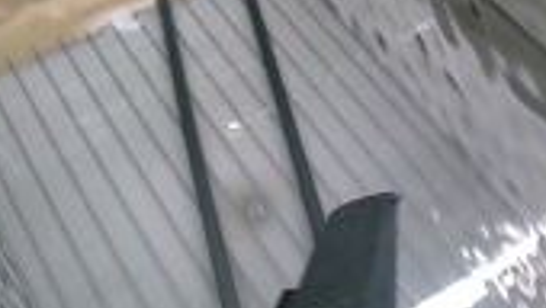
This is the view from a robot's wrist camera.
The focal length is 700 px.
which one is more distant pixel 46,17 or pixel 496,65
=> My answer is pixel 46,17.
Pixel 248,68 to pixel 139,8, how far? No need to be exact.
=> About 0.06 m apart.
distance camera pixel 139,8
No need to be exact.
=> Pixel 139,8 sits about 0.31 m away.
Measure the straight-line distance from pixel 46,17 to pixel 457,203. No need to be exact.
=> I get 0.18 m.
